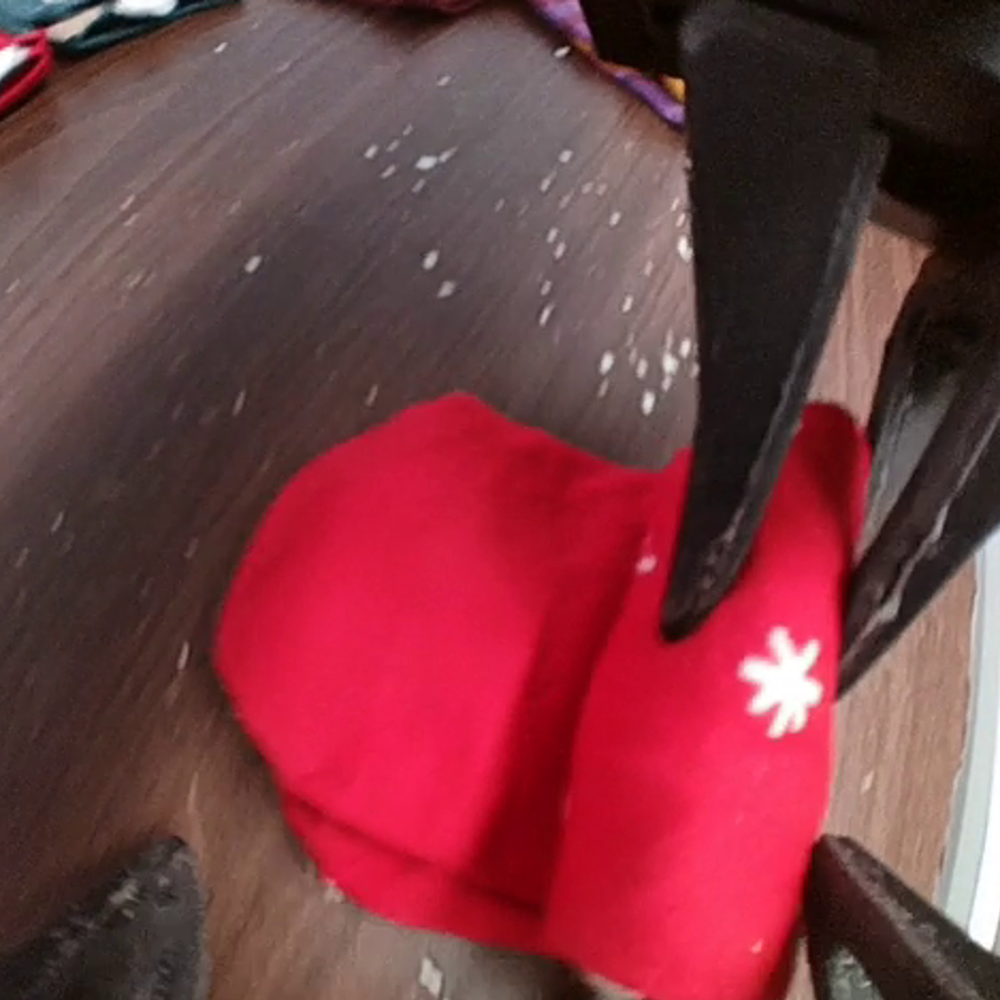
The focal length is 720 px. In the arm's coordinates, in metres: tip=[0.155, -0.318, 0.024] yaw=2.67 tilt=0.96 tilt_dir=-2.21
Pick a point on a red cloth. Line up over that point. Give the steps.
Red cloth: at (510, 768)
Going straight down, the gripper lands at: (491, 899)
Error right in the picture ≈ 0.002 m
Error up in the picture ≈ 0.020 m
Picture right, in the arm's axes = (cos(yaw), sin(yaw)) = (cos(2.67), sin(2.67)) = (-0.891, 0.454)
Picture up, in the arm's axes = (-sin(yaw), cos(yaw)) = (-0.454, -0.891)
Move = error right × picture right + error up × picture up = 0.002 × (-0.891, 0.454) + 0.020 × (-0.454, -0.891) = (-0.011, -0.017) m
Target = tip + move = (0.155, -0.318) + (-0.011, -0.017) = (0.144, -0.335) m
Distance to move = √((-0.011)² + (-0.017)²) = 0.02025 m
Lined up before the move (within 0.02 m)? 0.02025 ≥ 0.02, so no
